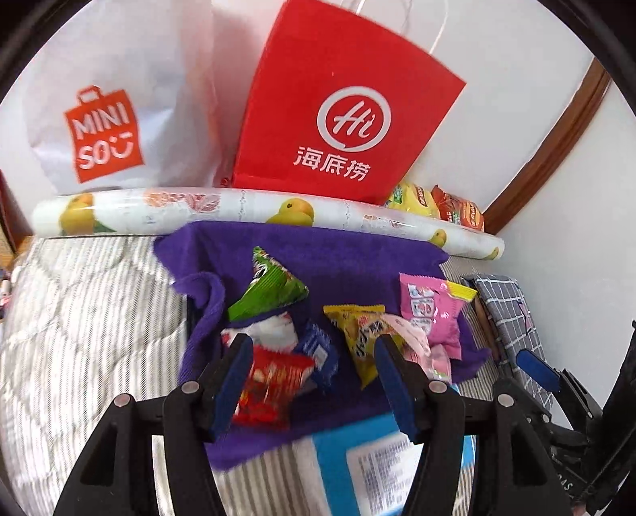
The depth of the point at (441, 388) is 7.0 centimeters.
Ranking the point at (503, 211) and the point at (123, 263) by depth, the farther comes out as the point at (503, 211).
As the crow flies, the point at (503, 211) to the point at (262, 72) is 70.2 centimeters.
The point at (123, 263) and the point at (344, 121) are 28.0 centimeters apart.
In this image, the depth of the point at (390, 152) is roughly 28.2 centimeters.
